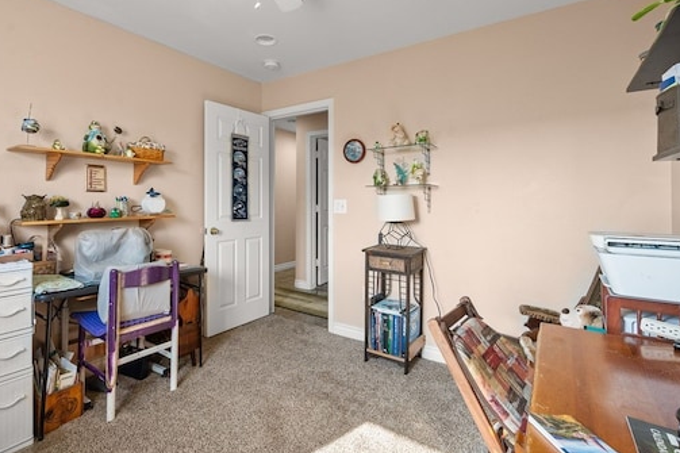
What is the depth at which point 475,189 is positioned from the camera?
2.70 meters

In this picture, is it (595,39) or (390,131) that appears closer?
(595,39)

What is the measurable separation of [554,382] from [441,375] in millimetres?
1774

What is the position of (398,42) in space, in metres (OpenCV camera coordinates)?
(0.46, -1.50, 2.82)

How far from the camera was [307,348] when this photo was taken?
2.95m

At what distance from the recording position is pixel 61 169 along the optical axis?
2.12 metres

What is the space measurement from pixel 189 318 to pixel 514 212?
2.48m

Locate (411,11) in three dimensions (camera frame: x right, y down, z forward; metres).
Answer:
(0.47, -1.47, 2.36)

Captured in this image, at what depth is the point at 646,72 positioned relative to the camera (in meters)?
1.39

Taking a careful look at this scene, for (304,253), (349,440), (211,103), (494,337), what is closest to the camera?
(494,337)

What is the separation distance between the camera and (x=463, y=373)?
121 centimetres

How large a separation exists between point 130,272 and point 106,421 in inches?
32.7

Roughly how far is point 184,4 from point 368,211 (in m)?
2.08

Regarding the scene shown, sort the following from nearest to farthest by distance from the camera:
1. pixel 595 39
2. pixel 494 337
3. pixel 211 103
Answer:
pixel 494 337, pixel 595 39, pixel 211 103

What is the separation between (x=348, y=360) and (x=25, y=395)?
1999 millimetres

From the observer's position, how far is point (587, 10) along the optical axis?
2310mm

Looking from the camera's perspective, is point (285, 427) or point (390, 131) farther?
point (390, 131)

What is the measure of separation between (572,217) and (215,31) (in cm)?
282

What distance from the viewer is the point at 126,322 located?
6.32 feet

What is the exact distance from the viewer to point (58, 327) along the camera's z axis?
6.95 ft

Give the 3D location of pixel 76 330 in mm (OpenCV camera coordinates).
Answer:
(-1814, 711, 2234)

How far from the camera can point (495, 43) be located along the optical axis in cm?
257

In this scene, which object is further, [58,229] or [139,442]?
[58,229]
